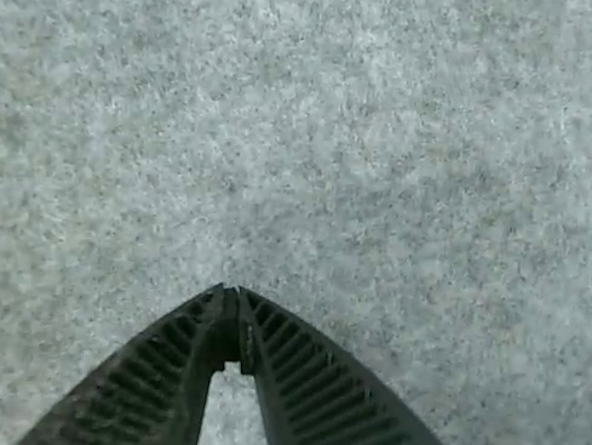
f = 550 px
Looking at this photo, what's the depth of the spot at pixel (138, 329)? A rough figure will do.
Roughly 5 in from the viewpoint.
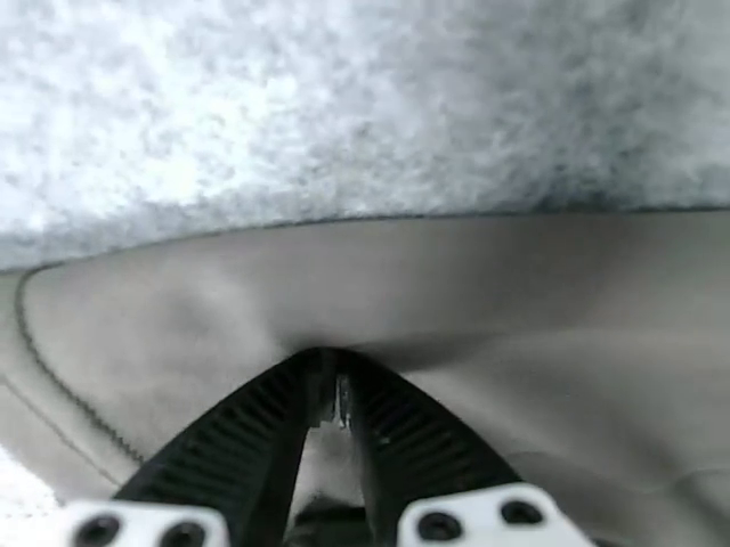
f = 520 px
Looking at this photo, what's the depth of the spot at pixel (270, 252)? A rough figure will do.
Roughly 5 in from the viewpoint.
